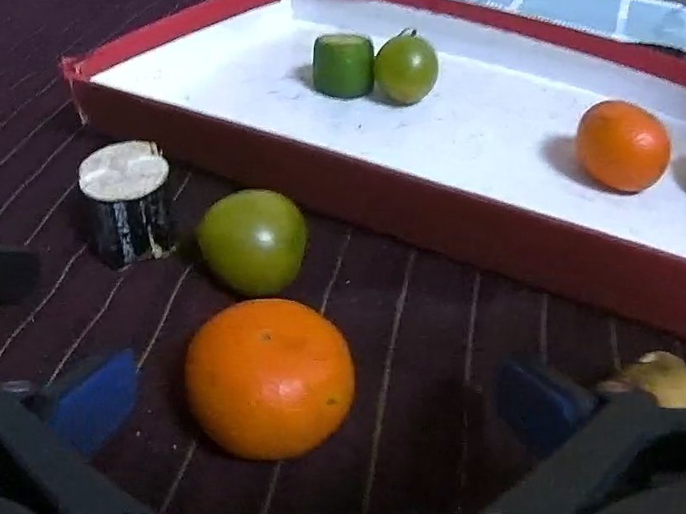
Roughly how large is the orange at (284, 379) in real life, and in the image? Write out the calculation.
Physical span: about 4.2 cm
Edge pixels: (185, 379), (354, 379)
Span in pixels = 354 - 185 = 169 px
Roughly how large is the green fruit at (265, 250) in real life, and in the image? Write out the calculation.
Physical span: about 3.4 cm
Edge pixels: (216, 201), (293, 278)
Span in pixels = sqrt((293 - 216)^2 + (278 - 201)^2) = 109 px
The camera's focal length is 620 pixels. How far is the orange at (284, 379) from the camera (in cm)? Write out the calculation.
Depth = focal length * physical span / span in pixels = 620 * 4.2 / 169 = 15.4 cm
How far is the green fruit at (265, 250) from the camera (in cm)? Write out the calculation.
Depth = focal length * physical span / span in pixels = 620 * 3.4 / 109 = 19.3 cm
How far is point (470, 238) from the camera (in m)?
0.203
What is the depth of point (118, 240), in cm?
20.7
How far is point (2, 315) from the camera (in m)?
0.191
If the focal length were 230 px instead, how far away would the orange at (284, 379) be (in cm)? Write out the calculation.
Depth = focal length * physical span / span in pixels = 230 * 4.2 / 169 = 5.7 cm
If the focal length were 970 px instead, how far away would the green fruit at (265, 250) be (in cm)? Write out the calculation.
Depth = focal length * physical span / span in pixels = 970 * 3.4 / 109 = 30.3 cm
